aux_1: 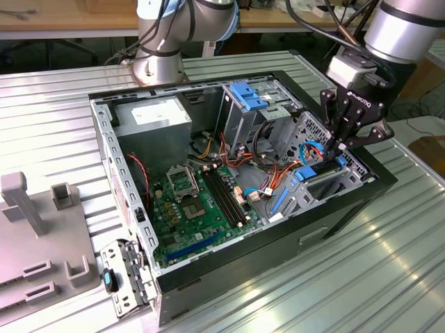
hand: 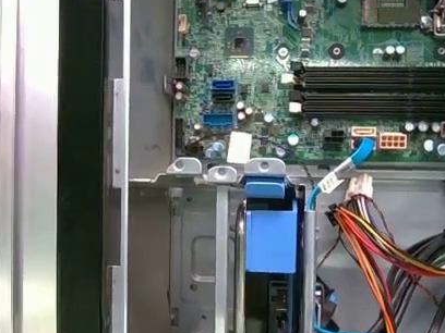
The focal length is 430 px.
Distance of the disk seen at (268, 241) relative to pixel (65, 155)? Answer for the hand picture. approximately 9.0 centimetres
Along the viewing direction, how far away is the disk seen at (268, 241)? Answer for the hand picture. approximately 18.1 centimetres
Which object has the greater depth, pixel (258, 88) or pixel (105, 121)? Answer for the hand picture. pixel (258, 88)
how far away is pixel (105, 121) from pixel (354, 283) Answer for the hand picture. approximately 23.5 centimetres
